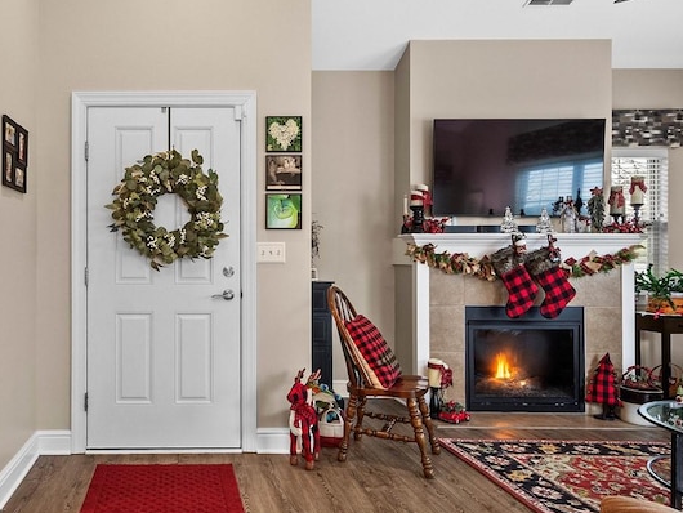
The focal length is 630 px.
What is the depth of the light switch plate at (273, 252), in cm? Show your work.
Endpoints: (256, 252), (285, 252)
Physical span ~ 16.4 cm
Apparent span = 285 - 256 = 29 px
Distance = focal length * physical span / apparent span = 630 * 16.4 / 29 = 356.3 cm
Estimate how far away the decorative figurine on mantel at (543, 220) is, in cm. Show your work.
Endpoints: (542, 209), (546, 233)
Physical span ~ 18.2 cm
Apparent span = sqrt((546 - 542)**2 + (233 - 209)**2) = 24 px
Distance = focal length * physical span / apparent span = 630 * 18.2 / 24 = 477.8 cm
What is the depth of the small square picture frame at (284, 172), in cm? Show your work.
Endpoints: (265, 172), (302, 172)
Physical span ~ 21.4 cm
Apparent span = 302 - 265 = 37 px
Distance = focal length * physical span / apparent span = 630 * 21.4 / 37 = 364.4 cm
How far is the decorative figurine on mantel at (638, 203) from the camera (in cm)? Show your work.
Endpoints: (641, 176), (635, 225)
Physical span ~ 35.8 cm
Apparent span = sqrt((641 - 635)**2 + (225 - 176)**2) = 49 px
Distance = focal length * physical span / apparent span = 630 * 35.8 / 49 = 460.3 cm
